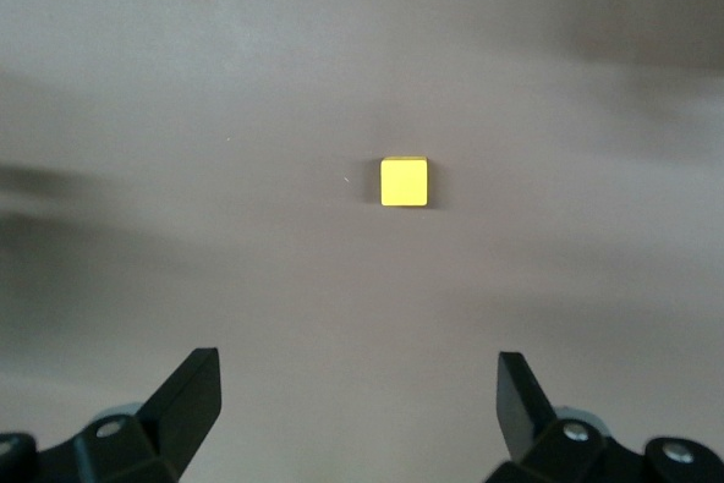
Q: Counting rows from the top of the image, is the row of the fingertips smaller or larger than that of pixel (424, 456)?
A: Smaller
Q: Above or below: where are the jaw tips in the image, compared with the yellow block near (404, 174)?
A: Below
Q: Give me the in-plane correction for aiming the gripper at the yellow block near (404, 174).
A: 1.0 inches right, 1.5 inches up
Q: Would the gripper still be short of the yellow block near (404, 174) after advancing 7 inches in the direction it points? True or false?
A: True
